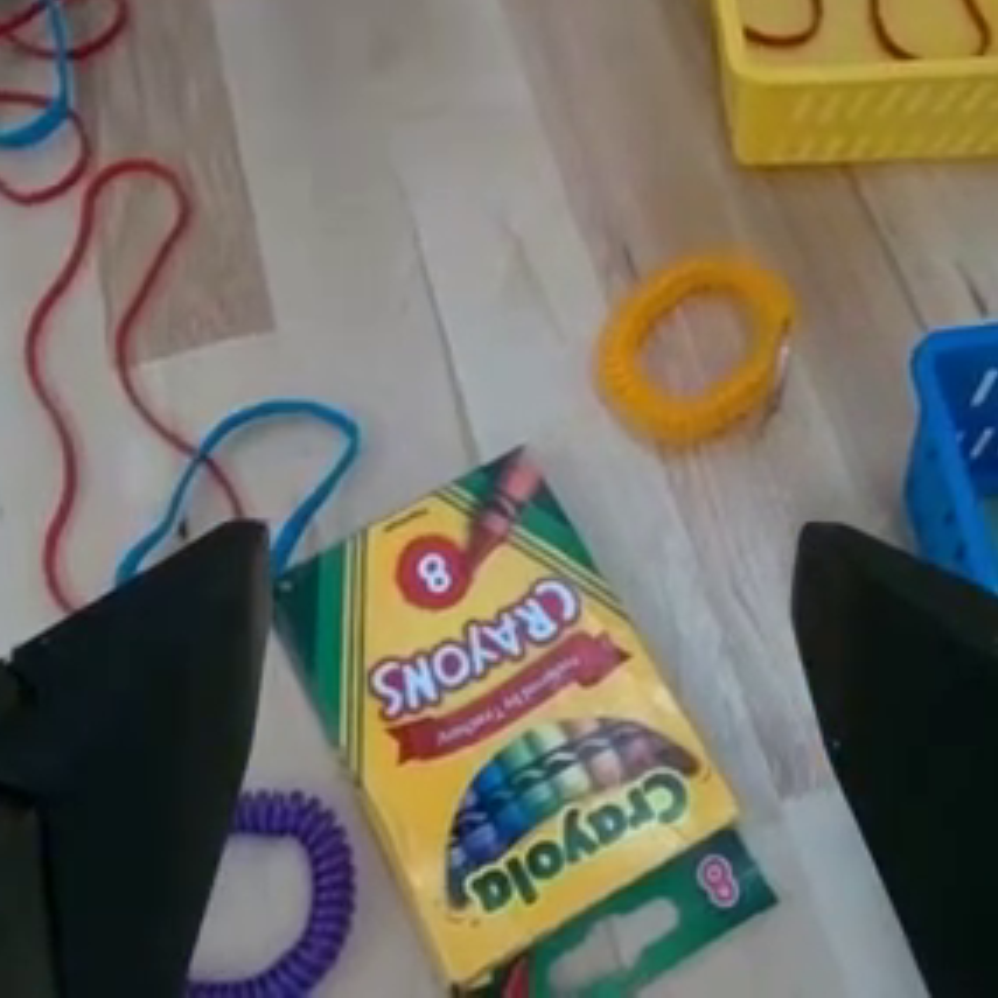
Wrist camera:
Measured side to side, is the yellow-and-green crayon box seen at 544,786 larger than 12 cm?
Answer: No
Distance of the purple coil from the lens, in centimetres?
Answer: 25.4 cm or so.
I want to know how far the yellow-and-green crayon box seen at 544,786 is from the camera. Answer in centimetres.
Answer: Approximately 24.6 cm.
